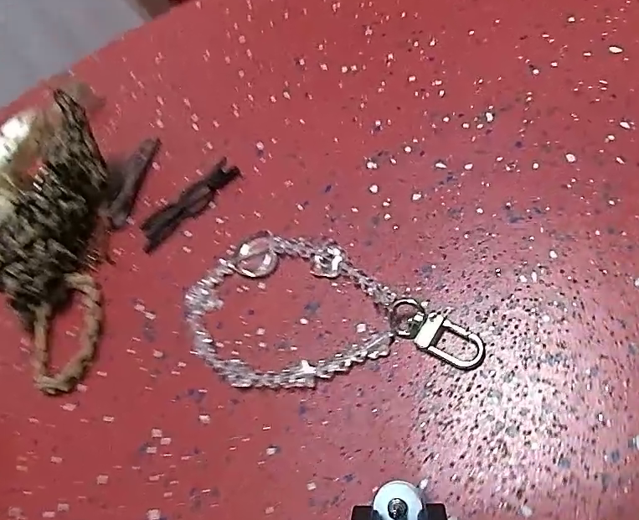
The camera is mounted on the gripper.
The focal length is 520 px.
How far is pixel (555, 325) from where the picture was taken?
That's 13.9cm.

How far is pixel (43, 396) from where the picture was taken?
That's 21.9cm.

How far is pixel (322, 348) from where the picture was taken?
That's 16.6cm.

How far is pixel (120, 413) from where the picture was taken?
That's 19.1cm.

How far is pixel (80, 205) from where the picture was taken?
That's 24.8cm.

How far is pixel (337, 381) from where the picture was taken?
That's 15.9cm.

